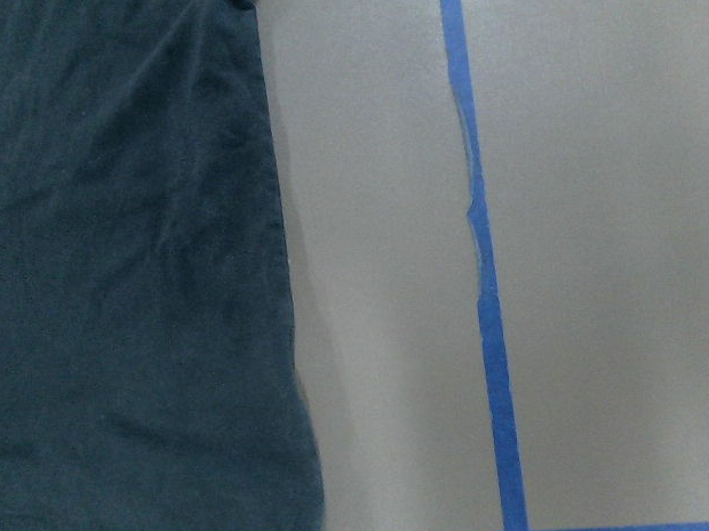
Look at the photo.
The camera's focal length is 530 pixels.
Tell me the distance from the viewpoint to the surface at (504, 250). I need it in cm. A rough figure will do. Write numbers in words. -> Twenty-three centimetres.
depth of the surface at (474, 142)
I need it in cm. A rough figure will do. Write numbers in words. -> Twenty-four centimetres.
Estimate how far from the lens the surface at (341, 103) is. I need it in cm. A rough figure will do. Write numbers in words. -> Twenty-five centimetres.
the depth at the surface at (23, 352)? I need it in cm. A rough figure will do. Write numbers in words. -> Twenty-six centimetres.
